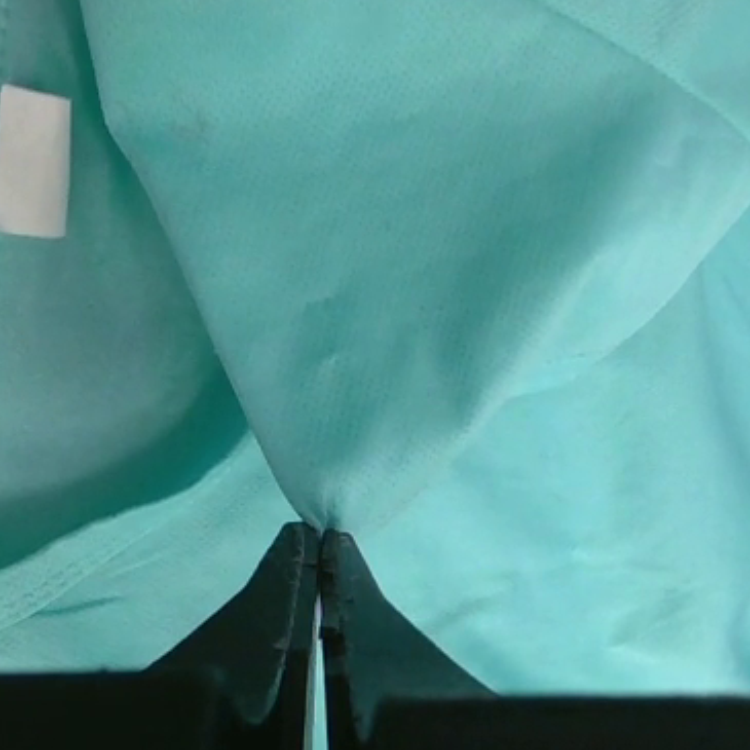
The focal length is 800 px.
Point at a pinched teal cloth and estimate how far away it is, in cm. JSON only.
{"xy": [541, 268], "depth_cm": 16.8}
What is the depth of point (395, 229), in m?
0.162
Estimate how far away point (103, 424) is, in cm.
18.0
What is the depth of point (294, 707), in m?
0.074
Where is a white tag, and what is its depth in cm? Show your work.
Location: (33, 124)
Opposite edges: (25, 234), (35, 93)
Apparent size = √((35 − 25)² + (234 − 93)²) = 141 px
True size ≈ 2.6 cm
Depth = focal length × true size / apparent size = 800 × 2.6 / 141 = 14.8 cm
